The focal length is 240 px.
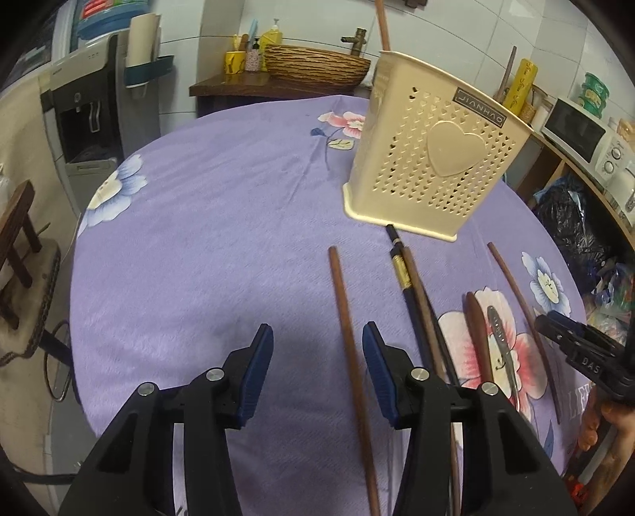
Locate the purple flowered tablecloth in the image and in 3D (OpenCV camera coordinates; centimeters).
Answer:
(198,237), at (-9.5, -2.2, 17.5)

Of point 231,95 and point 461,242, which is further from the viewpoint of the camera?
point 231,95

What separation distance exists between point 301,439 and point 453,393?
0.086 meters

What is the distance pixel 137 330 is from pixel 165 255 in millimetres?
62

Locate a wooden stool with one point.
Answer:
(20, 237)

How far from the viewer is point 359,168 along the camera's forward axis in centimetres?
20.2

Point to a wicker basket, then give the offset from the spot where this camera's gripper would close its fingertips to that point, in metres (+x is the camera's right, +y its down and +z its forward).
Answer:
(313, 66), offset (-0.015, -0.636, 0.420)

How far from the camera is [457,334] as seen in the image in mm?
168

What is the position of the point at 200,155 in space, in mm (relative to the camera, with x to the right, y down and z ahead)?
(-141, -132, 246)

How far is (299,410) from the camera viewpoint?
11.8 cm

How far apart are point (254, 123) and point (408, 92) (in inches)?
10.94

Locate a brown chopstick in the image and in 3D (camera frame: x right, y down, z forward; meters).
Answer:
(349, 337), at (0.020, 0.045, 0.149)

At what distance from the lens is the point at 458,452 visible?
0.107m

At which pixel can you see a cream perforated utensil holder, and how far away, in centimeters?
(432,158), 16.7 centimeters

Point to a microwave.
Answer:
(575,127)

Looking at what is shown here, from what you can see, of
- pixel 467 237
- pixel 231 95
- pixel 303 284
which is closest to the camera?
pixel 303 284

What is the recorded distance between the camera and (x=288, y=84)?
61.3 cm

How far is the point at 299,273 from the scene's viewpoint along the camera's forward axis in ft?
0.572

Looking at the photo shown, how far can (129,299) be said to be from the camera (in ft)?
0.432

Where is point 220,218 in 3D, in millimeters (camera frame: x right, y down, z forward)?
(-83, -40, 192)

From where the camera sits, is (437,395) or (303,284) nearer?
(437,395)

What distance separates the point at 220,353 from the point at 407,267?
0.152 metres

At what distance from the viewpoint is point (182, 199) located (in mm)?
198
